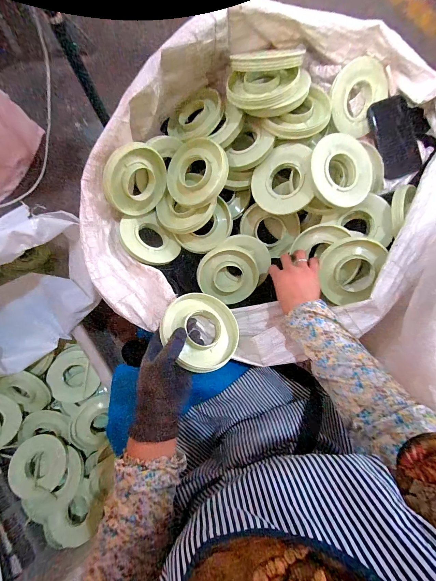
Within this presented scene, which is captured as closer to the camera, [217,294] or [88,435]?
[217,294]

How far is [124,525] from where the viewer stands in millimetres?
296

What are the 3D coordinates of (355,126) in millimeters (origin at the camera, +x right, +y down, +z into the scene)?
(288, -345, 541)

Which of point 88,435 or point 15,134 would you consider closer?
point 88,435

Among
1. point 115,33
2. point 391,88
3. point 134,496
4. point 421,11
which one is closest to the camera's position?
point 134,496

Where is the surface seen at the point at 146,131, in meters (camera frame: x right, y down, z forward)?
(-0.135, -0.302, 0.490)

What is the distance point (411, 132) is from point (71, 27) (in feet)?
2.950

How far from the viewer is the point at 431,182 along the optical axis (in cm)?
48.0

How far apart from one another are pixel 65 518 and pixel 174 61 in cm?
102.1

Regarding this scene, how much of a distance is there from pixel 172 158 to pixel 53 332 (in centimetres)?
50.7

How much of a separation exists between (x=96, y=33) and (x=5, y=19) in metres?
0.831

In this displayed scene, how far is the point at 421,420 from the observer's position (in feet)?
1.010

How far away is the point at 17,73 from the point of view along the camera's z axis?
4.117ft

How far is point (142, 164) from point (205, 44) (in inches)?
8.92

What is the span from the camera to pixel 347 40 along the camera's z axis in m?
0.468

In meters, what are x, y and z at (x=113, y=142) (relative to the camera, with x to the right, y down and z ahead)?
(-0.177, -0.251, 0.437)

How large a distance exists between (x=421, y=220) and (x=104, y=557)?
668 mm

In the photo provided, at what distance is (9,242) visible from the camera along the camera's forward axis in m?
0.469

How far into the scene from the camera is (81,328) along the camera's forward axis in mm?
631

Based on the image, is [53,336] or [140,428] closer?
[140,428]

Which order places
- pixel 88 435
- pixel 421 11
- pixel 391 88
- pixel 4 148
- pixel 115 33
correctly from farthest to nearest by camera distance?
pixel 421 11
pixel 4 148
pixel 115 33
pixel 88 435
pixel 391 88

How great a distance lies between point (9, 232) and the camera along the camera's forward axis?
45.7 centimetres

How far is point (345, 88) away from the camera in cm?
49.9
